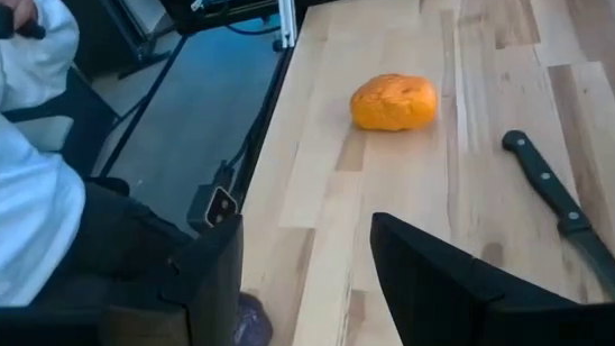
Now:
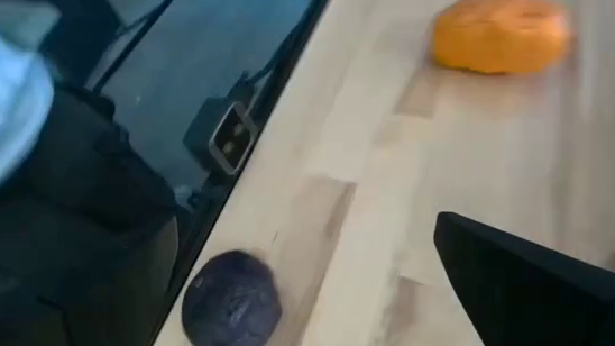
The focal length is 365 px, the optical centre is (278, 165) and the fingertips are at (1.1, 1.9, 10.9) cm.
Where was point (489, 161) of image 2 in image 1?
[403, 195]
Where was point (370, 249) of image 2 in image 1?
[330, 274]
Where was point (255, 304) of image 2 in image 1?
[250, 325]
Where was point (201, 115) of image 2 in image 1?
[196, 198]
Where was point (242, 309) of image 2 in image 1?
[242, 328]
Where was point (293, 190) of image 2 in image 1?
[271, 241]
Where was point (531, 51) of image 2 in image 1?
[415, 114]
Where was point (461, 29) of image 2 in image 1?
[368, 105]
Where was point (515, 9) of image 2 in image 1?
[398, 88]
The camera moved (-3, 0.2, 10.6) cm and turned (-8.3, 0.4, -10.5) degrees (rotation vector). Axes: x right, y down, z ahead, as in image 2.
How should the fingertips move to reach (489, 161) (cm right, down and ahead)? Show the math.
In image 1: (403, 195)
Lens distortion: small
With the camera's turn undone = (403, 195) rotated by (8.3, -0.4, 10.5) degrees = (397, 164)
Disparity in x = 397 - 489 = -92 px
Pixels from centre = 397 - 278 = 119 px
Depth = (focal length * move right - pixels from centre * move ahead) / disparity = (365 * (-3) - 119 * 10.6) / (-92) = (-1095 - 1261.4) / (-92) = -2356.4 / (-92) = 25.6 cm
Right of the camera = (x - centre x) * depth / focal length = (489 - 278) * 25.6 / 365 = 14.8 cm
Down from the camera = (y - centre y) * depth / focal length = (161 - 165) * 25.6 / 365 = -0.3 cm
Offset = (right, down, depth) - fingertips = (14.8, -0.3, 25.6) - (1.1, 1.9, 10.9) = (13.7, -2.2, 14.7) cm
If I closed now, would that point be between the fingertips? no
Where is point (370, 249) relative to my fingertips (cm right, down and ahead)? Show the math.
In image 1: (330, 274)
Lens distortion: small
With the camera's turn undone = (330, 274) rotated by (8.3, -0.4, 10.5) degrees = (310, 226)
Disparity in x = 310 - 370 = -60 px
Pixels from centre = 310 - 278 = 32 px
Depth = (focal length * move right - pixels from centre * move ahead) / disparity = (365 * (-3) - 32 * 10.6) / (-60) = (-1095 - 339.2) / (-60) = -1434.2 / (-60) = 23.9 cm
Right of the camera = (x - centre x) * depth / focal length = (370 - 278) * 23.9 / 365 = 6.0 cm
Down from the camera = (y - centre y) * depth / focal length = (249 - 165) * 23.9 / 365 = 5.5 cm
Offset = (right, down, depth) - fingertips = (6.0, 5.5, 23.9) - (1.1, 1.9, 10.9) = (4.9, 3.6, 13.0) cm
If I closed now, would that point be between the fingertips? no
